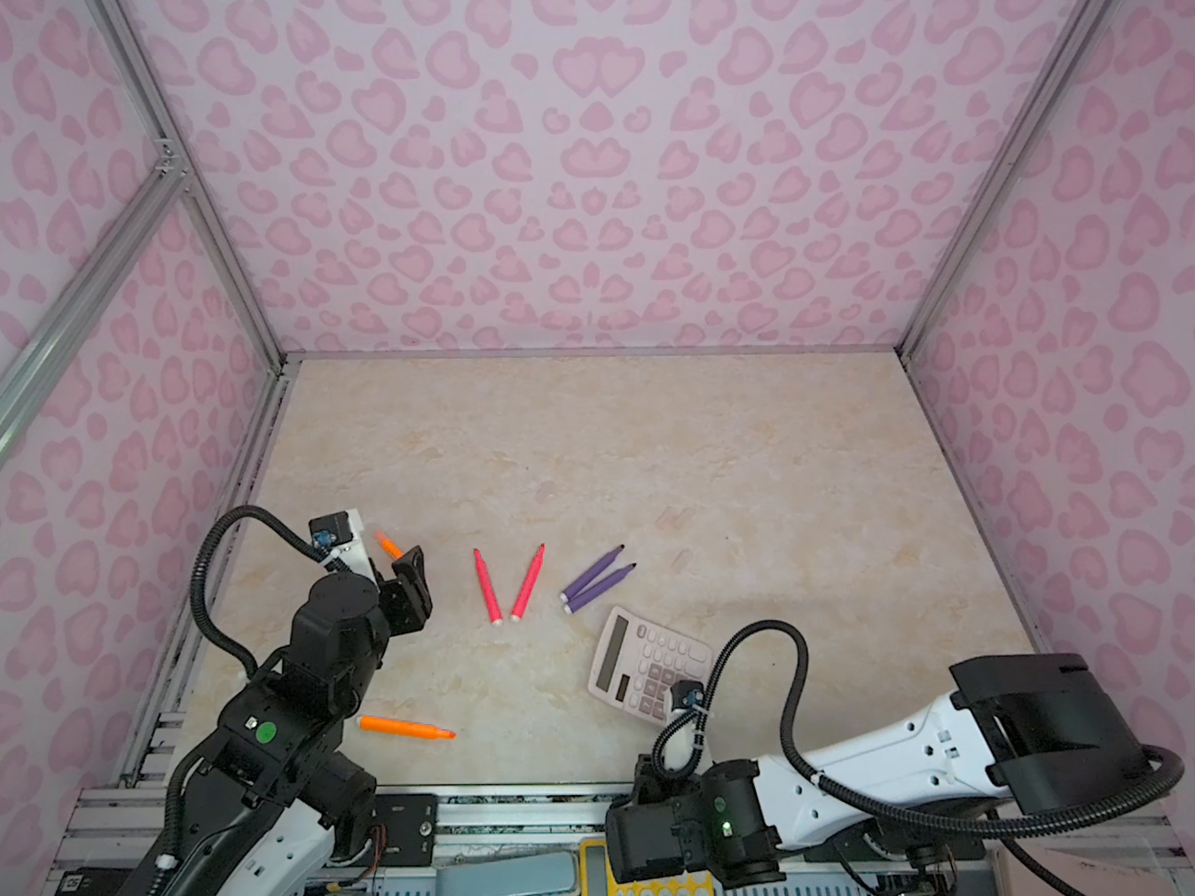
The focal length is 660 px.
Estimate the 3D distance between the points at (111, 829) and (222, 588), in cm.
30.0
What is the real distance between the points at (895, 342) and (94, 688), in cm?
137.1
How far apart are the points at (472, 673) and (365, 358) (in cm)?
62.2
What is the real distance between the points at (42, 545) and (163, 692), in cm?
29.1
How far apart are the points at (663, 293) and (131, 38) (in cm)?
83.4
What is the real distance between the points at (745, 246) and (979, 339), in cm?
40.7
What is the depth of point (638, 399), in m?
1.168
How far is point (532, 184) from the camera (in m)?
1.013
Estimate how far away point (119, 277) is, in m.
0.801
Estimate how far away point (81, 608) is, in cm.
79.1
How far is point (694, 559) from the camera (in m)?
0.964
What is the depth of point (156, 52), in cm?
85.6
